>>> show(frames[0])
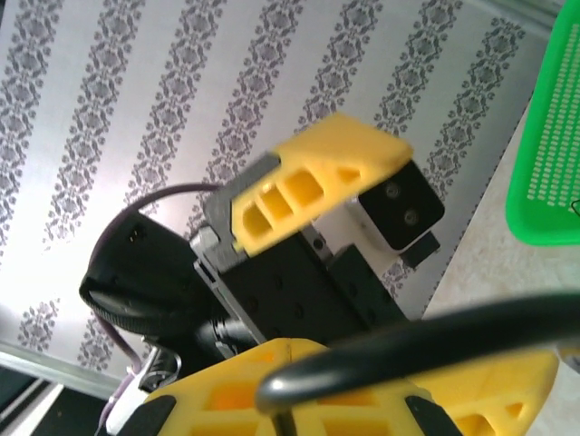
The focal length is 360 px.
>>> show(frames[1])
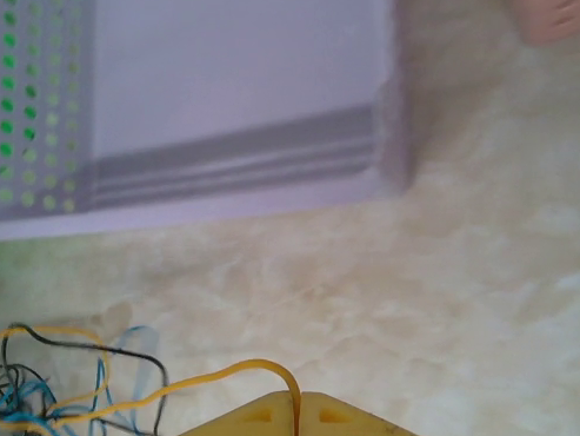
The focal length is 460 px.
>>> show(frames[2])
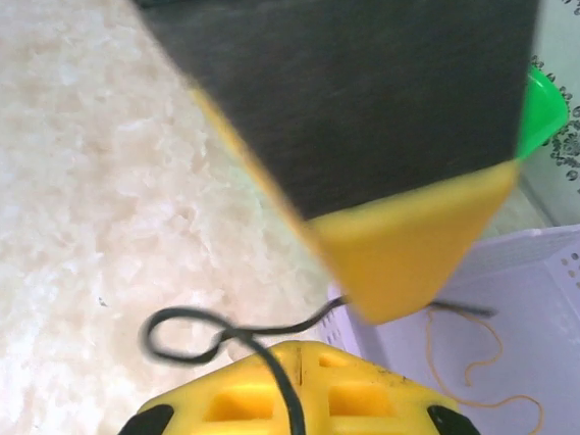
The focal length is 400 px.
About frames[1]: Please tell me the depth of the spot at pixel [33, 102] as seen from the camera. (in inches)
12.4 inches, roughly.
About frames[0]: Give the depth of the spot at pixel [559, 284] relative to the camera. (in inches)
The camera is 17.1 inches from the spot at pixel [559, 284].
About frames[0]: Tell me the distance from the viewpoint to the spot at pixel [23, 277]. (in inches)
The spot at pixel [23, 277] sits about 29.4 inches away.
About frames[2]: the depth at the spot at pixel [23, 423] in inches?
It's 11.1 inches away.
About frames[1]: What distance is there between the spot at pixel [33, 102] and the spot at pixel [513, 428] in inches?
About 13.7 inches, straight-line.
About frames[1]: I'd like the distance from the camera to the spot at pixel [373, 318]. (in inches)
I'd estimate 9.8 inches.
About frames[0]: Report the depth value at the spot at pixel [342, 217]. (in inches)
The camera is 7.9 inches from the spot at pixel [342, 217].
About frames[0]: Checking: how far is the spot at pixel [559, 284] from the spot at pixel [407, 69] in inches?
Somewhere around 17.7 inches.
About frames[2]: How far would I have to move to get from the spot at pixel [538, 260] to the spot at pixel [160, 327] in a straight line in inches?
About 16.5 inches.
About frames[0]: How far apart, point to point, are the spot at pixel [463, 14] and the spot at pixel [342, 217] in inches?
approx 25.9 inches
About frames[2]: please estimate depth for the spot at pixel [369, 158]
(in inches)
Roughly 2.2 inches from the viewpoint.
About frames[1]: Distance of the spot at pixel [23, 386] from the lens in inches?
Approximately 14.2 inches.
